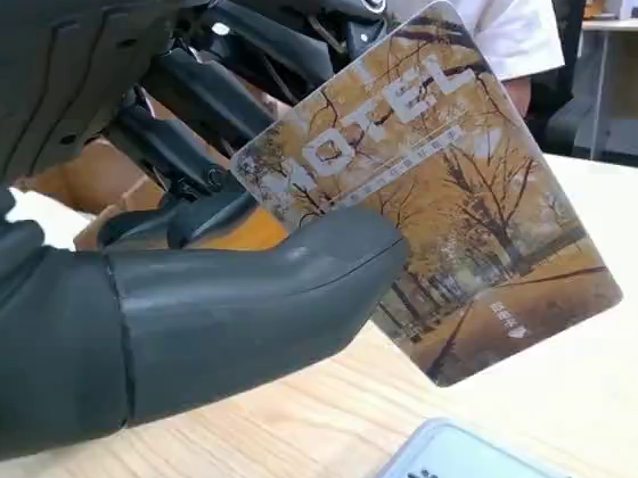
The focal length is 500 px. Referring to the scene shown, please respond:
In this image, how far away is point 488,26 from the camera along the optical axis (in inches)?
27.95

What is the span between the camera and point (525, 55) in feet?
2.345

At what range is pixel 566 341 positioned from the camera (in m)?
0.253

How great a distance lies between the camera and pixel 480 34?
720mm

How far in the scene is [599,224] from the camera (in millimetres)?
373

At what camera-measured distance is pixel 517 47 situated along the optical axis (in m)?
0.711
